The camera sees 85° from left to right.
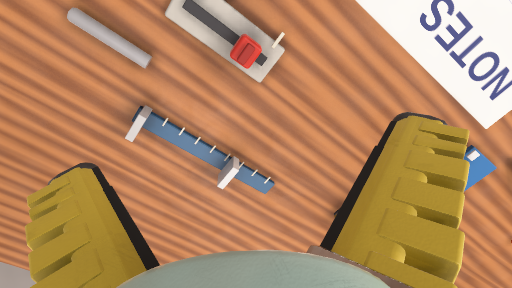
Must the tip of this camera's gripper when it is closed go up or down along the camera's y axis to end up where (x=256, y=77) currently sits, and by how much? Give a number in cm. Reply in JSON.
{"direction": "up", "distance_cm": 9.0}

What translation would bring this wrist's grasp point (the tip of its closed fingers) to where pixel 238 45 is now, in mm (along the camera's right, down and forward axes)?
(-14, -112, 174)

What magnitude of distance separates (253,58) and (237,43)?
22 millimetres

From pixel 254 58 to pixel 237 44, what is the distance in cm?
2.3

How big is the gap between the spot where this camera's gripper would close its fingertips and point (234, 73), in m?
0.247

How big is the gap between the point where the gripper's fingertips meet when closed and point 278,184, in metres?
0.327

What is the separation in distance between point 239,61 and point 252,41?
0.080 ft

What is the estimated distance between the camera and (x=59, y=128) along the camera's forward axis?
1.216 ft

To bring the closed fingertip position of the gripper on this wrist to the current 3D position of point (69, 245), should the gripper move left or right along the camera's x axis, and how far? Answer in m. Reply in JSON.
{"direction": "left", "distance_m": 0.045}

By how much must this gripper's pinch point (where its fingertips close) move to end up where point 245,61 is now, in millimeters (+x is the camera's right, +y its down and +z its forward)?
(-7, -96, 176)

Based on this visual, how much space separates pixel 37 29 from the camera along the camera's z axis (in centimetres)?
30.8

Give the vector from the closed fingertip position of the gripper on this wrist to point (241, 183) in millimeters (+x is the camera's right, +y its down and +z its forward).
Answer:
(-18, 51, 316)

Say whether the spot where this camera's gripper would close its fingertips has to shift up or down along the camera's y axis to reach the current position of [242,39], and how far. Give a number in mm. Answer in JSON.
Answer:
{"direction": "up", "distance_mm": 117}

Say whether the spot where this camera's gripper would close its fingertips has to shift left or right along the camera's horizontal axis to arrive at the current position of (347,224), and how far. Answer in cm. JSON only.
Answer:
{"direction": "right", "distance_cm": 2.6}

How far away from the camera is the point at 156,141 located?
1.273 feet

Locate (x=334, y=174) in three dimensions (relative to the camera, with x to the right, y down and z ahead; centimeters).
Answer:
(12.1, 4.7, 43.3)

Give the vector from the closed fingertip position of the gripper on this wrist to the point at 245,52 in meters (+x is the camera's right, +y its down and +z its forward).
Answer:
(-0.007, -0.104, 0.172)

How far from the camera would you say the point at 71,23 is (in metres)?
0.306

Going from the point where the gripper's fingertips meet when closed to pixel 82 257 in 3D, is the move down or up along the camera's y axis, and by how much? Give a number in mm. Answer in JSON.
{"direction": "down", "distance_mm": 18}

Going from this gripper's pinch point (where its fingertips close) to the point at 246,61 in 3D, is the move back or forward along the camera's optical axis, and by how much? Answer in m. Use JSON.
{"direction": "forward", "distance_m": 0.177}
